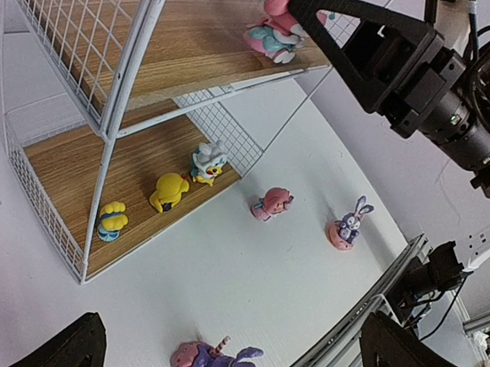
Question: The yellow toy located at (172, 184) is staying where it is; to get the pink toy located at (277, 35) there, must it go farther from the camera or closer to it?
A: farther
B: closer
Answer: A

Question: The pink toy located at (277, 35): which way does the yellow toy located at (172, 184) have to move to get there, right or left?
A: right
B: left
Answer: A

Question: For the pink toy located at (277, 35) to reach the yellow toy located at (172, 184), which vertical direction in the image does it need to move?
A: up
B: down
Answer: B

